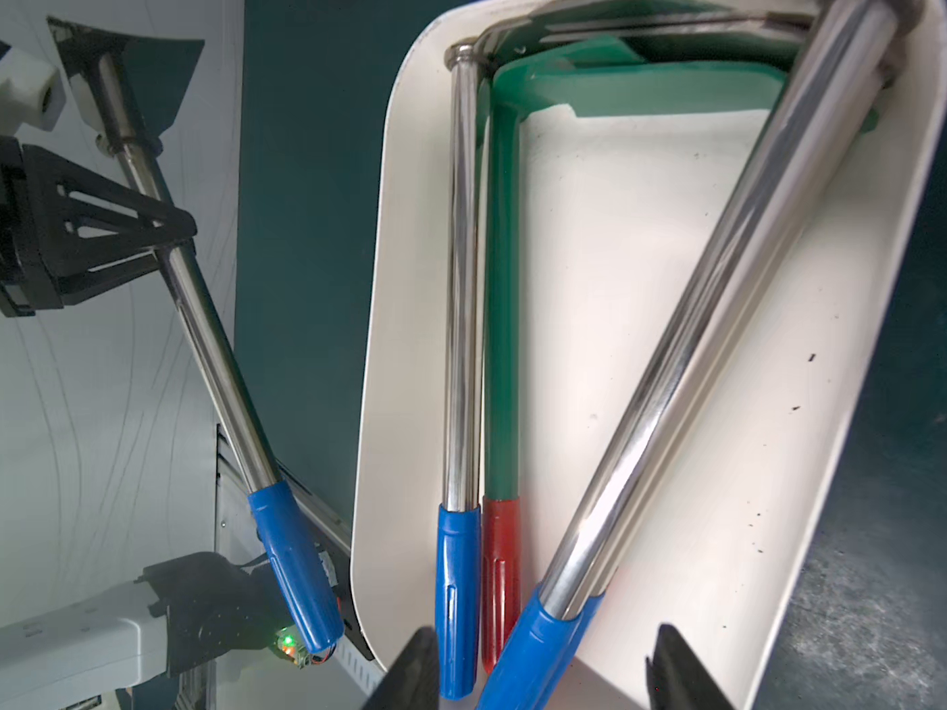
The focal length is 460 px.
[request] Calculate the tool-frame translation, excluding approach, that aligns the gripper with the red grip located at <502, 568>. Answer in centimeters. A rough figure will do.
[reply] Left: 2 cm, down: 13 cm.
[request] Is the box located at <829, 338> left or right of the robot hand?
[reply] Right.
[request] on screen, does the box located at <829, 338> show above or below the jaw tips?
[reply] Above.
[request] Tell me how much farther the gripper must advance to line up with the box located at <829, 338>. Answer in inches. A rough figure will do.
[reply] 5 in.
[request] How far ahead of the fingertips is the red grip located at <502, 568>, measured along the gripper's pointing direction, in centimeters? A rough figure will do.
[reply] 15 cm.
